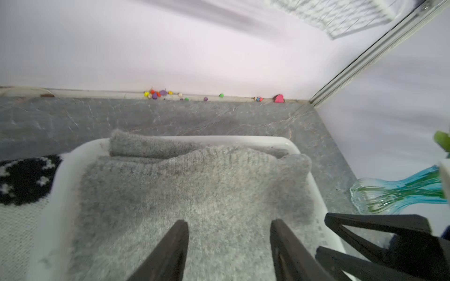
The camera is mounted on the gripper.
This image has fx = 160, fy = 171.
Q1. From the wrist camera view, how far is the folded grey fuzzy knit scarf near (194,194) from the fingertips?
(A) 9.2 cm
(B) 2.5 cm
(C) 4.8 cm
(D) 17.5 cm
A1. A

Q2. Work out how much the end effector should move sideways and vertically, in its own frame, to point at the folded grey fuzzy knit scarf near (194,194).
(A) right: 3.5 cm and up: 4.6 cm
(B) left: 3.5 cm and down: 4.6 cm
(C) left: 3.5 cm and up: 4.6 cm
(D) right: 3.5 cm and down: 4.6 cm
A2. B

